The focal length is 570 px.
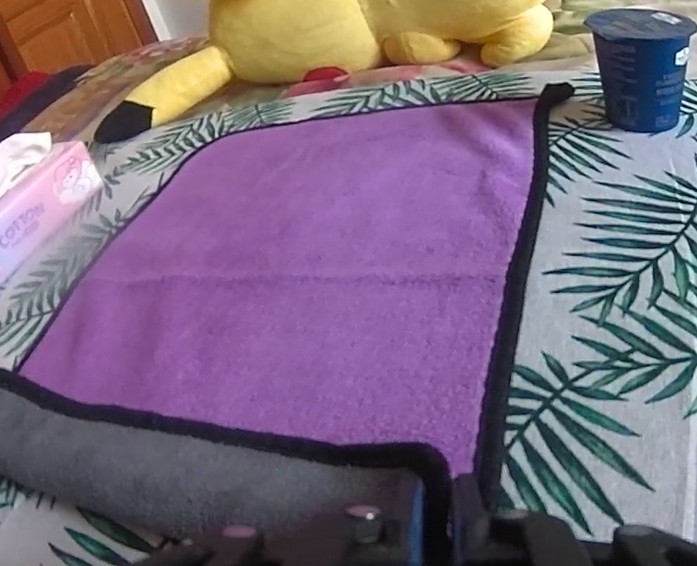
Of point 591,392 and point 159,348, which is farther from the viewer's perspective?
point 159,348

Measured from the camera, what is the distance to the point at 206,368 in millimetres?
251

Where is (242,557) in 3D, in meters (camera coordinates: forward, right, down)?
(0.075, -0.017, 0.039)

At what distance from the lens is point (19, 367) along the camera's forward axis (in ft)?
1.020

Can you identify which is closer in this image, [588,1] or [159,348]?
[159,348]

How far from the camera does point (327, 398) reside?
0.706 feet

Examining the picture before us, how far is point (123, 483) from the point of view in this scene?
0.652 feet

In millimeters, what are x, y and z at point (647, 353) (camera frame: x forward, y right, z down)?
(188, 109, 24)

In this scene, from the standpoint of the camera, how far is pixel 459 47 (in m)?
0.549

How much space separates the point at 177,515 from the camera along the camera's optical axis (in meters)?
0.174

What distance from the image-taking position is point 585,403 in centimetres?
18.2

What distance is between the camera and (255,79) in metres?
0.587

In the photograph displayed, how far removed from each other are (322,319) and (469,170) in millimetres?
125

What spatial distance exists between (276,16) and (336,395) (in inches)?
17.73

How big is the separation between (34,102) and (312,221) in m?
0.786

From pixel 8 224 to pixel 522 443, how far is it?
0.432 m

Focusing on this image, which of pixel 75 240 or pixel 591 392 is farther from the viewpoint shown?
pixel 75 240

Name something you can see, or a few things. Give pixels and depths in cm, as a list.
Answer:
- leaf-print cloth [664, 280]: 21.3 cm
- dark cup [641, 68]: 27.7 cm
